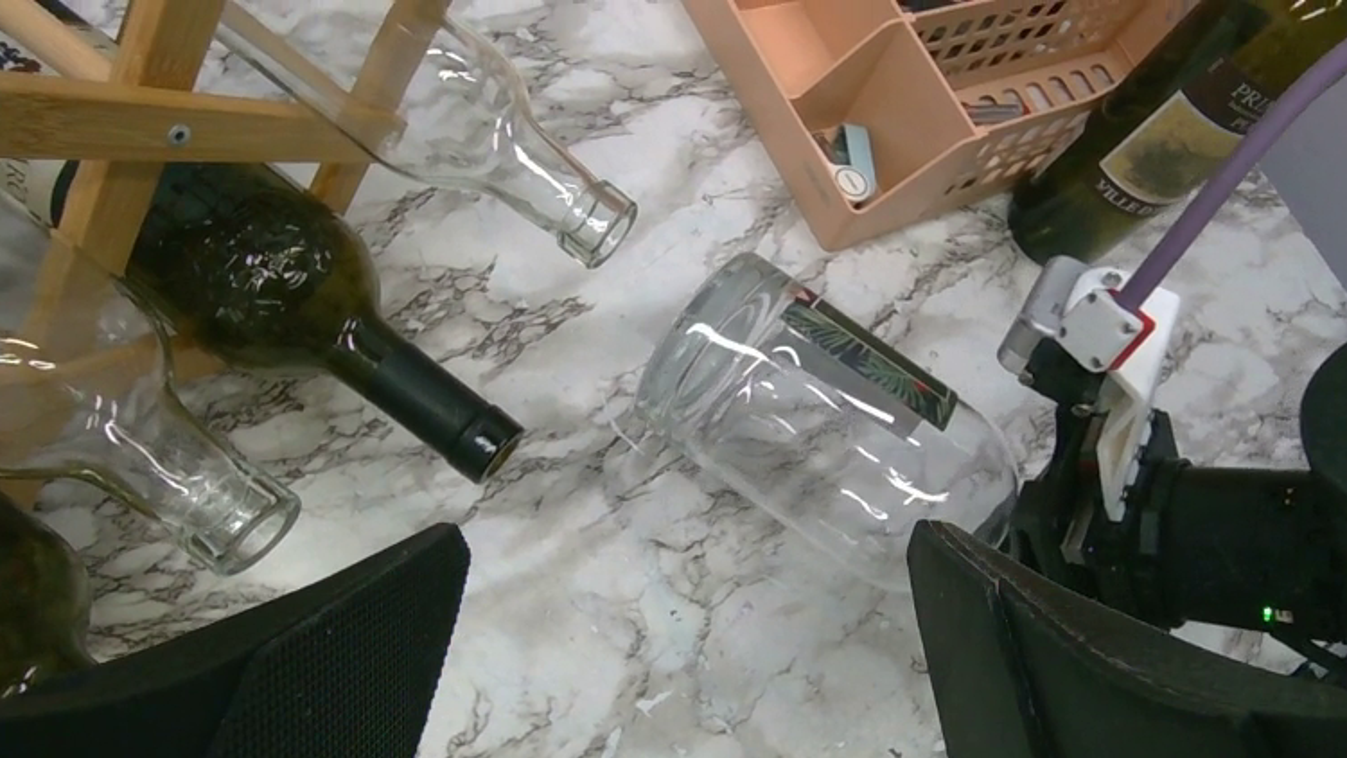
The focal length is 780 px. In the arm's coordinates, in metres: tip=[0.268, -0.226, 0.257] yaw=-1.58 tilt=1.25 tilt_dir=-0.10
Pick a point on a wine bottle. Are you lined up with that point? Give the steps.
Wine bottle: at (248, 268)
Where the gripper would land if lowered vertically: (574, 658)
Error right in the picture ≈ -0.133 m
Error up in the picture ≈ 0.124 m
Picture right, in the arm's axes = (cos(yaw), sin(yaw)) = (cos(-1.58), sin(-1.58)) = (-0.009, -1.000)
Picture up, in the arm's axes = (-sin(yaw), cos(yaw)) = (1.000, -0.009)
Move = error right · picture right + error up · picture up = -0.133 · (-0.009, -1.000) + 0.124 · (1.000, -0.009) = (0.125, 0.132) m
Goal = tip + move = (0.268, -0.226) + (0.125, 0.132) = (0.393, -0.094) m
Length of the move = √(0.125² + 0.132²) = 0.182 m
Lined up (within 0.02 m)? 0.182 ≥ 0.02, so no
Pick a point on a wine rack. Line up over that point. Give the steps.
Wine rack: at (115, 115)
Where the gripper would land if lowered vertically: (574, 658)
Error right in the picture ≈ -0.149 m
Error up in the picture ≈ 0.128 m
Picture right, in the arm's axes = (cos(yaw), sin(yaw)) = (cos(-1.58), sin(-1.58)) = (-0.009, -1.000)
Picture up, in the arm's axes = (-sin(yaw), cos(yaw)) = (1.000, -0.009)
Move = error right · picture right + error up · picture up = -0.149 · (-0.009, -1.000) + 0.128 · (1.000, -0.009) = (0.129, 0.148) m
Goal = tip + move = (0.268, -0.226) + (0.129, 0.148) = (0.397, -0.078) m
Length of the move = √(0.129² + 0.148²) = 0.196 m
Lined up already (within 0.02 m)? 0.196 ≥ 0.02, so no
